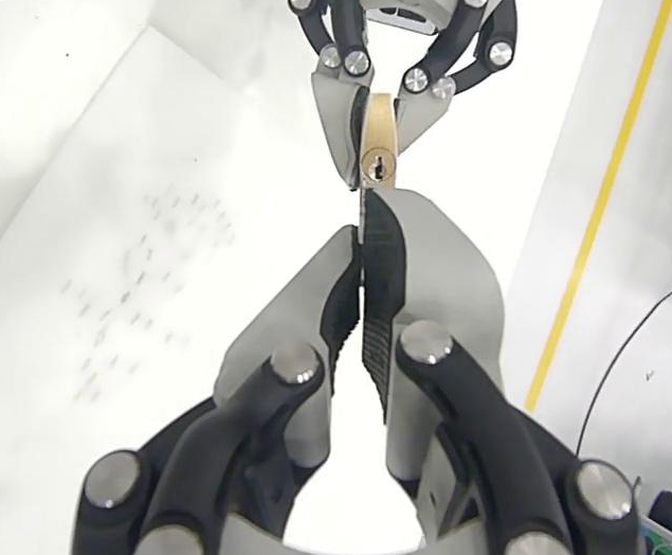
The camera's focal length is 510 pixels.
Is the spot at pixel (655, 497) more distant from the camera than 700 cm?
no
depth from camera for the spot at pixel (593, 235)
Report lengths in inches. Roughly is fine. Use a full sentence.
Looking through the camera, the spot at pixel (593, 235) is about 84 in away.
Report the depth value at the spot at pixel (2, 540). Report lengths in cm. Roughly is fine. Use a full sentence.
The spot at pixel (2, 540) sits 32 cm from the camera.
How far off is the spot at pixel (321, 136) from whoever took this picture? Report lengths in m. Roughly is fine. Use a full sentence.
The spot at pixel (321, 136) has a depth from the camera of 0.35 m.
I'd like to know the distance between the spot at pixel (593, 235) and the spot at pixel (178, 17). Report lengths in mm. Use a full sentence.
The distance separating the spot at pixel (593, 235) and the spot at pixel (178, 17) is roughly 2215 mm.
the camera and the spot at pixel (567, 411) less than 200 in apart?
yes
